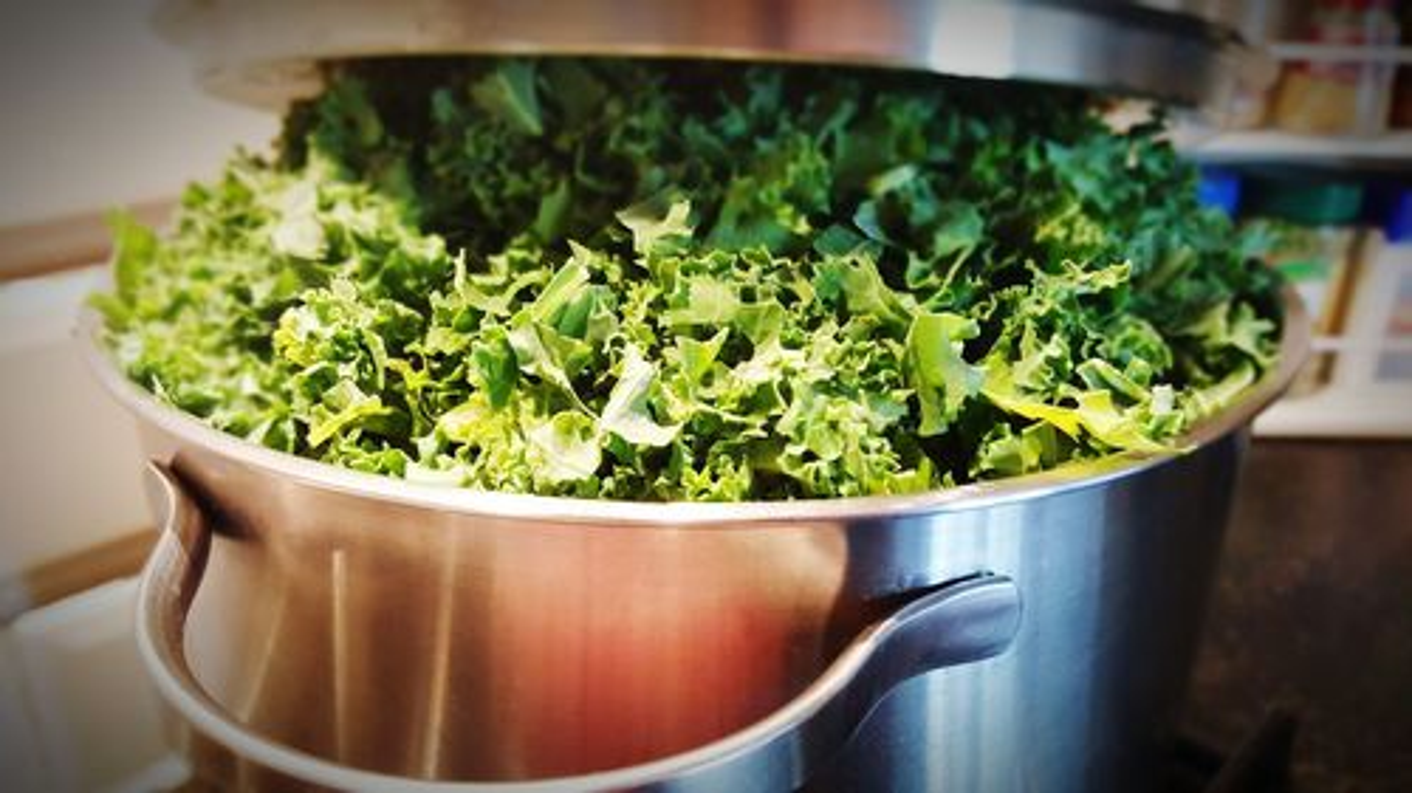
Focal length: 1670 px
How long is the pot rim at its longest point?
About 24.0 centimeters.
